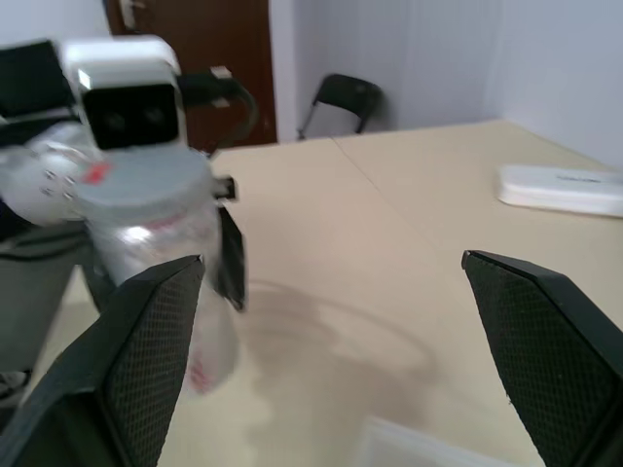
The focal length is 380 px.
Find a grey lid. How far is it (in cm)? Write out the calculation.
Position in the image: (152, 184)
Edge pixels: (76, 197), (210, 171)
Size in the image = √((210 - 76)² + (197 - 171)²) = 136 px
Actual size ≈ 4.8 cm
Depth = focal length × actual size / size in the image = 380 × 4.8 / 136 = 13.4 cm
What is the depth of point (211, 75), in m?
0.187
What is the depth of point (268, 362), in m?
0.302
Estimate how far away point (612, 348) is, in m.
0.058
